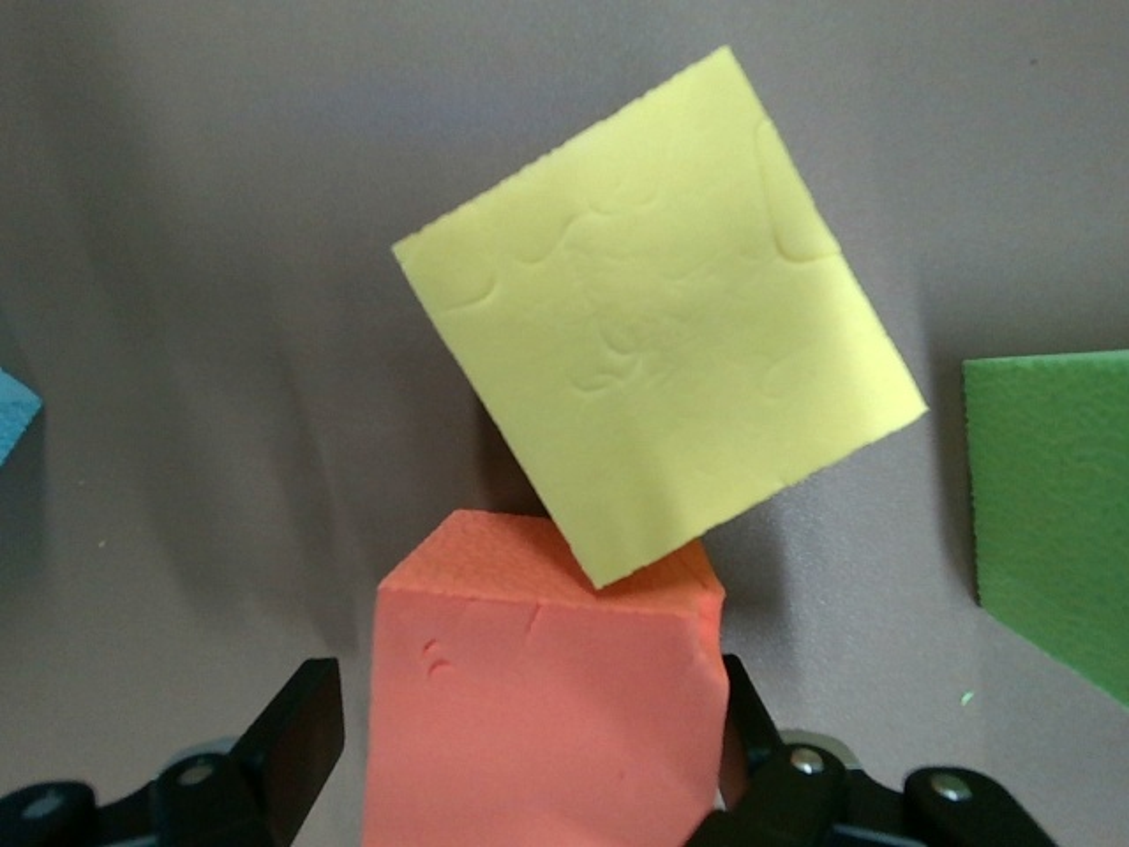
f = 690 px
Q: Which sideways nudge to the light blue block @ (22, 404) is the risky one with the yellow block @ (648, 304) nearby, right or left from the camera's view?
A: right
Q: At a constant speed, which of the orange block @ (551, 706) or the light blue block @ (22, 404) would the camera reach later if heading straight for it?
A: the light blue block
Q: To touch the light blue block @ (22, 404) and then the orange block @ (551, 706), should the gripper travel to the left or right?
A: right
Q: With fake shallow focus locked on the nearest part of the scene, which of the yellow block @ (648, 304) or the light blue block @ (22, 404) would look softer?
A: the light blue block
